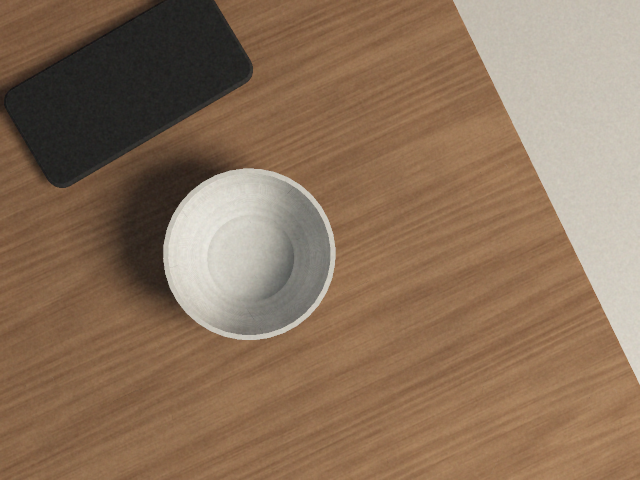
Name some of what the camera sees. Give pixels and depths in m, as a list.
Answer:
- bowl [249, 254]: 0.865 m

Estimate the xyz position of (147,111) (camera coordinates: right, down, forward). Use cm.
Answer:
(-10.9, -8.1, 86.6)

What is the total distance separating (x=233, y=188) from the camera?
2.788ft

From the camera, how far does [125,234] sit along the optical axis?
34.16 inches

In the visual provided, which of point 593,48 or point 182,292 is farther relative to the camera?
point 593,48

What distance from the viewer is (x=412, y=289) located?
870 mm

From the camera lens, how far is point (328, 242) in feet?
2.73

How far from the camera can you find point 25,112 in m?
0.86

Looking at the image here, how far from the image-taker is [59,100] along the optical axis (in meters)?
0.86

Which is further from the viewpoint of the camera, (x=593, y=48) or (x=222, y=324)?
(x=593, y=48)

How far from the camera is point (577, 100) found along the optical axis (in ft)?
6.06

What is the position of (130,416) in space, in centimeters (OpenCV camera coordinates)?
(-11.8, 11.0, 85.8)

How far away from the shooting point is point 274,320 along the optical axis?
845mm

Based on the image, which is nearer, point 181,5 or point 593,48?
point 181,5

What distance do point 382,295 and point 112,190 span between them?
0.18m

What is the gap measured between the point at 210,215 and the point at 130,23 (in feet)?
0.44

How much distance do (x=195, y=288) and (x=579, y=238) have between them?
1069 mm

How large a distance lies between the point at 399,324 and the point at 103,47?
257mm
